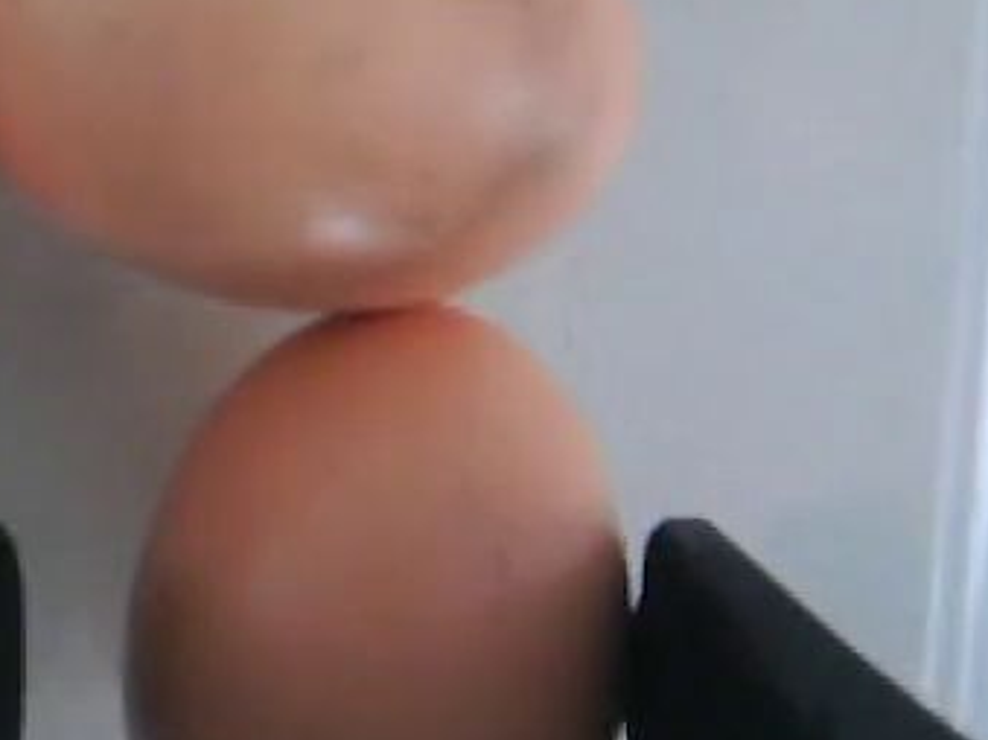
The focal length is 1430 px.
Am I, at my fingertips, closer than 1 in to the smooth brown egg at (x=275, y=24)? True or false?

false

